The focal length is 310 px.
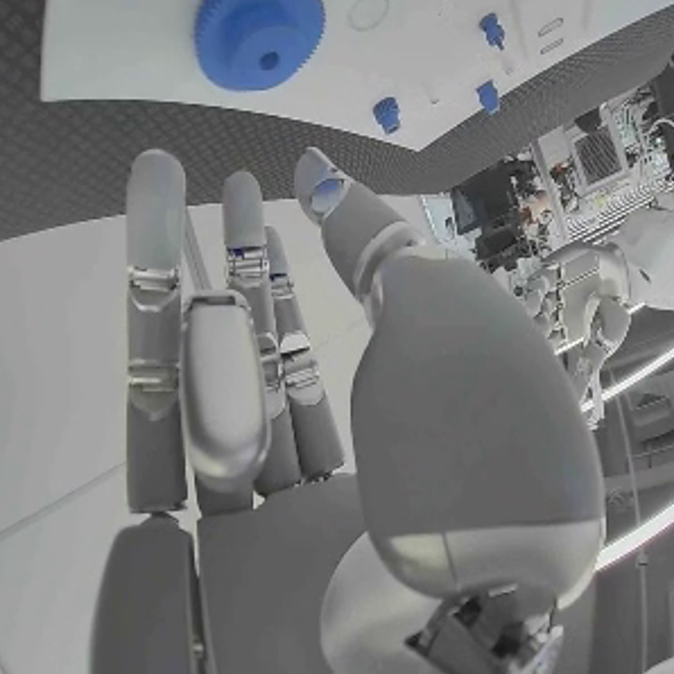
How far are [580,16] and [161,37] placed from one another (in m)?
0.31

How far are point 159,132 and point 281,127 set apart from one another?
94 millimetres

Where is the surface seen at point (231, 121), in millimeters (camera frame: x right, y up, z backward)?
(-73, 115, -179)

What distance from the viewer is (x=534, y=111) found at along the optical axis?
1.181 ft

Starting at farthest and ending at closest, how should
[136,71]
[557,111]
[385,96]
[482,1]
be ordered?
[557,111] > [385,96] > [482,1] > [136,71]

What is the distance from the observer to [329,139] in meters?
0.26

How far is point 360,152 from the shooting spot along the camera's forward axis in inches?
12.27

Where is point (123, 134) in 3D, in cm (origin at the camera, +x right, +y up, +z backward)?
(-12.7, 9.0, -13.7)

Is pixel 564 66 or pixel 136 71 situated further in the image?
pixel 564 66

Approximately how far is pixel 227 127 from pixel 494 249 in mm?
1835

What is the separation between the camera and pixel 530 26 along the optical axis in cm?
15.6

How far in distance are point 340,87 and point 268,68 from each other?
0.288 ft

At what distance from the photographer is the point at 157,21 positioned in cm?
8.3

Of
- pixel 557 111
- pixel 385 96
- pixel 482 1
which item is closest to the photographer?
pixel 482 1

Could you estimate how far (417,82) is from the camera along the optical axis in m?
0.21

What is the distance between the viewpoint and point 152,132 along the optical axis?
15.0cm

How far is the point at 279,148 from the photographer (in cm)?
23.8

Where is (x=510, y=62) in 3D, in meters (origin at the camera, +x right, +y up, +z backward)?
(0.150, 0.189, -0.194)

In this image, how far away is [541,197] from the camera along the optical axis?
1.47 metres

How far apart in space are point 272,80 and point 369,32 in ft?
0.23

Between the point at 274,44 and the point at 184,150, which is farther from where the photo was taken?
the point at 184,150

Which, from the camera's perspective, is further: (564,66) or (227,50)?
(564,66)

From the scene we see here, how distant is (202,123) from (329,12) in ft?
0.32
